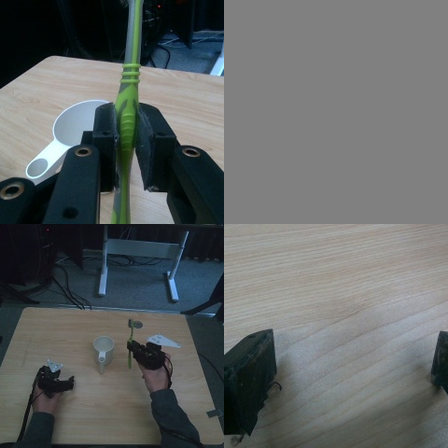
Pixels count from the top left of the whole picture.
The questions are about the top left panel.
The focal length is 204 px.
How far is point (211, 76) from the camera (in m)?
0.397
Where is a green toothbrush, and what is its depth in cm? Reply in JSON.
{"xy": [127, 109], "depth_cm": 9.5}
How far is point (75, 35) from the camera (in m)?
1.507
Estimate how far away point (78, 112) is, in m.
0.251
